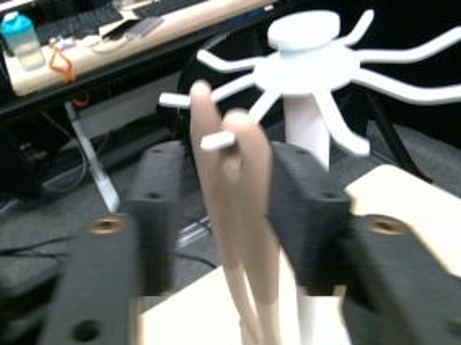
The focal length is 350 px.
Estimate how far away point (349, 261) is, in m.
0.075
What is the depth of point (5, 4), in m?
1.229
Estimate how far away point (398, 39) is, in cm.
130.8
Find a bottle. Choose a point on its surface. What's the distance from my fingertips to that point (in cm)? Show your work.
Where the fingertips would meet: at (233, 193), depth ~ 11.2 cm
Bottle: at (18, 33), depth ~ 103.1 cm
Forward = object depth - fingertip depth = 103.1 - 11.2 = 91.9 cm
Right of the fingertips ~ -54.4 cm
Down from the fingertips ~ -41.5 cm
Straight-line distance = sqrt(forward**2 + right**2 + down**2) = sqrt(91.9**2 + (-54.4)**2 + (-41.5)**2) = 114.6 cm
